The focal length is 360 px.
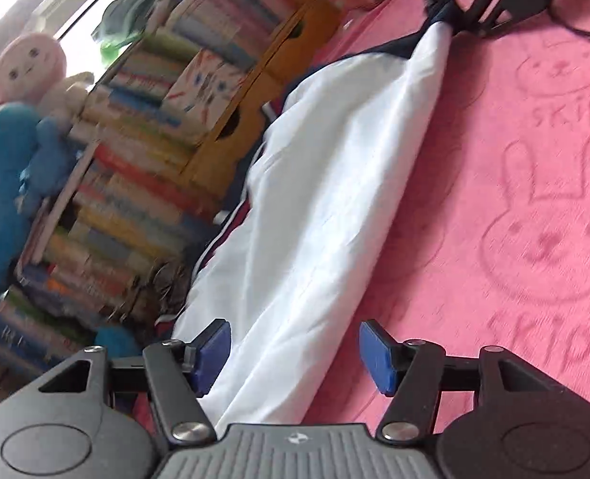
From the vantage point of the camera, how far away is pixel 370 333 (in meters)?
0.130

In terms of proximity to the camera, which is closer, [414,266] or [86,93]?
[414,266]

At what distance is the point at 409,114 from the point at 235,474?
0.229 metres

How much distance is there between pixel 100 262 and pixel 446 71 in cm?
50.2

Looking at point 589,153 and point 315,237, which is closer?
point 589,153

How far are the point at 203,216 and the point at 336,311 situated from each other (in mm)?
376

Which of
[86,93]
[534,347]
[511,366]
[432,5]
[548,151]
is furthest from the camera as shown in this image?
[86,93]

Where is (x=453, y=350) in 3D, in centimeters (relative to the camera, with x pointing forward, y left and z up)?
(15.1, -7.5, -5.3)

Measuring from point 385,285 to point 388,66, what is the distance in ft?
0.686

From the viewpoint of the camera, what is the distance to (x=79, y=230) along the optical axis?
459mm

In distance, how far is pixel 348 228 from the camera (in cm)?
22.0

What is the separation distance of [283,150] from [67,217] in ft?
1.196

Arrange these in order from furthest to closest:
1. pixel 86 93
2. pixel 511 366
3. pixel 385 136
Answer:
pixel 86 93 > pixel 385 136 > pixel 511 366

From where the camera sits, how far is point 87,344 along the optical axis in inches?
16.67

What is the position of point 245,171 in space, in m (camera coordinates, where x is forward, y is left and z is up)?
(0.438, 0.062, 0.085)

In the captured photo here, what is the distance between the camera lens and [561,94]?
0.160 m

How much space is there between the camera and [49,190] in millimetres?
436

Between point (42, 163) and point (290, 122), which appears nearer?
point (290, 122)

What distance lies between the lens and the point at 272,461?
0.053 meters

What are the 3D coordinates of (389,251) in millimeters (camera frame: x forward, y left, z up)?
(222, -61, -8)

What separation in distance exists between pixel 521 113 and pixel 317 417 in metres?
0.229

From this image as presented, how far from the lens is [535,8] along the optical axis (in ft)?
0.596

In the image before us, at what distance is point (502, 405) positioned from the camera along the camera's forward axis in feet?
0.202
